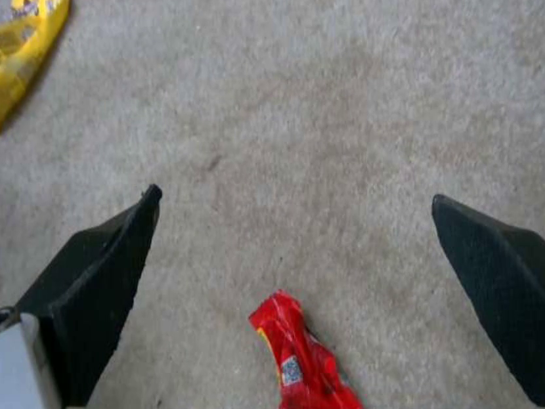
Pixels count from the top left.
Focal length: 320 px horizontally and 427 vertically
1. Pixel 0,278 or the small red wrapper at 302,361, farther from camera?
Pixel 0,278.
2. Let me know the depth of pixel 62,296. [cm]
Approximately 7.2 centimetres.
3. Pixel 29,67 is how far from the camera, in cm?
Approximately 35.2 centimetres.
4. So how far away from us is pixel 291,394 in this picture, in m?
Approximately 0.195 metres.
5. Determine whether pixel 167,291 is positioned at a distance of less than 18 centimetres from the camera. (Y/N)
N.
